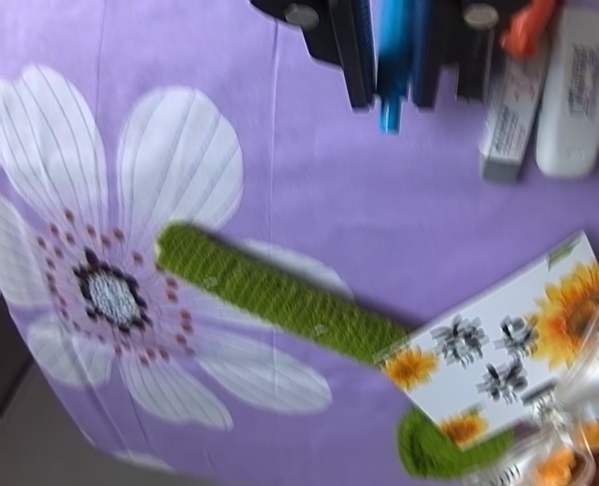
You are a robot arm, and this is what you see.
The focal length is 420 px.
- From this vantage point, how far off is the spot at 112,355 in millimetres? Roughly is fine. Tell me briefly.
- Approximately 250 millimetres.
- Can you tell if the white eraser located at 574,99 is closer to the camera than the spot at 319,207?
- Yes.
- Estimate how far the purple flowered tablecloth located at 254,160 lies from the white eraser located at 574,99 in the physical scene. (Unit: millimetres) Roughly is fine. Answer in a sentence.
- It comes to 127 millimetres.
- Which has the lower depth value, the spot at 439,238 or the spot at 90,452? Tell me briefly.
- The spot at 439,238, by the look of it.
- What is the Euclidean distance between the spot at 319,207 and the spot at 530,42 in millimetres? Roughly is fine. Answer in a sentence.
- It comes to 106 millimetres.
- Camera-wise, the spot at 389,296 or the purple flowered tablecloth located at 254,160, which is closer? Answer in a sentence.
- The closer one is the purple flowered tablecloth located at 254,160.
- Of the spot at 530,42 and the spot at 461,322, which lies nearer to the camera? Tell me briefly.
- the spot at 530,42
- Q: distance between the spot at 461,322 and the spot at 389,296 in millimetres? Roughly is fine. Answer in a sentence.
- My estimate is 39 millimetres.
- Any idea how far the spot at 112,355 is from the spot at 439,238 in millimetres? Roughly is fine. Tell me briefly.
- About 215 millimetres, straight-line.
